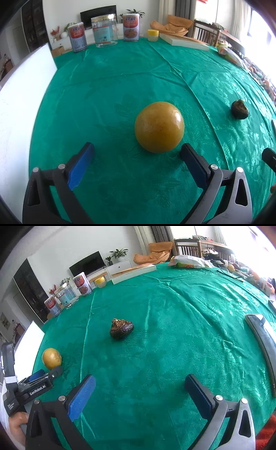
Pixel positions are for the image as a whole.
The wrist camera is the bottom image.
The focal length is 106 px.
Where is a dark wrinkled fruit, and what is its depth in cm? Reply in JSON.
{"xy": [121, 329], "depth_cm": 16.1}
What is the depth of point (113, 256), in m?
1.918
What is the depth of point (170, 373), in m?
0.122
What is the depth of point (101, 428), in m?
0.098
